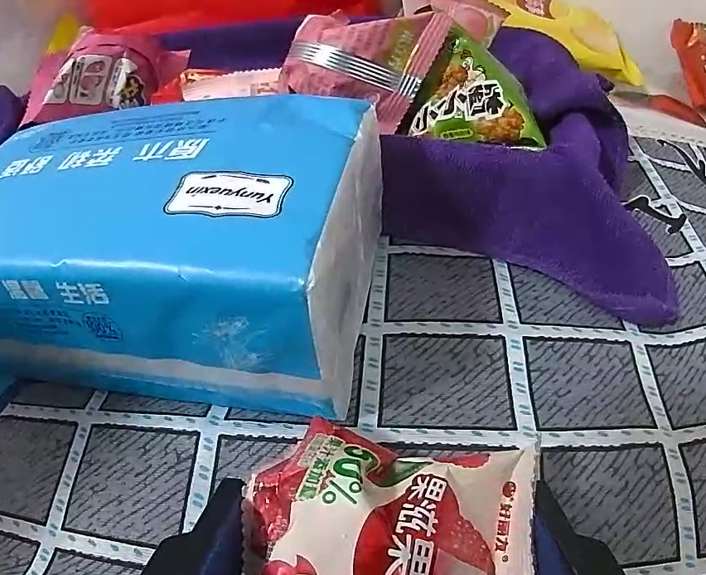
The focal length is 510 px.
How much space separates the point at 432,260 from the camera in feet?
0.590

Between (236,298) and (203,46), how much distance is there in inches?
12.81

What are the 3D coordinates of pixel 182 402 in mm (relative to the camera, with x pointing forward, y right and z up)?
(139, -49, -32)

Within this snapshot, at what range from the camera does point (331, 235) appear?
0.107m

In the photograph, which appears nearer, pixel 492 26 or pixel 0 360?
pixel 0 360

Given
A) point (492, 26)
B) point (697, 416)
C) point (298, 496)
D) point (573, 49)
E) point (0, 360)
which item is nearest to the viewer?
point (298, 496)

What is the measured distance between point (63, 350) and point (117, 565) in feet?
0.201

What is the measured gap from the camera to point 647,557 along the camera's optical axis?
3.80 inches

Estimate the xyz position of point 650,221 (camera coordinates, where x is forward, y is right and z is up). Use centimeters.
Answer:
(19.1, 12.5, 3.2)

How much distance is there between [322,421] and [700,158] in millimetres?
249

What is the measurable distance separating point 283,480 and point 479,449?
0.052 metres

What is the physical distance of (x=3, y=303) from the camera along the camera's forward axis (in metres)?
0.116

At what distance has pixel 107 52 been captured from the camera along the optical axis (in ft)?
0.776

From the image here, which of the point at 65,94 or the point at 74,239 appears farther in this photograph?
the point at 65,94

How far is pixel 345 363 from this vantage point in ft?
0.429

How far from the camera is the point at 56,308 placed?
114mm

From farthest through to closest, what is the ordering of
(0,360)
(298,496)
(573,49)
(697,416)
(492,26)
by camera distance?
(573,49), (492,26), (0,360), (697,416), (298,496)

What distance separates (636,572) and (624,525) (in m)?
0.013

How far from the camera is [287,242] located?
10.2 centimetres

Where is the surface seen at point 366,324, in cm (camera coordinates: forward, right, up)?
(15.9, 0.4, -1.2)

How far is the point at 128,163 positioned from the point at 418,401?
4.05 inches

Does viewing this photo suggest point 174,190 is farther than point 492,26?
No

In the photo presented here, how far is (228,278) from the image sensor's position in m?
0.098
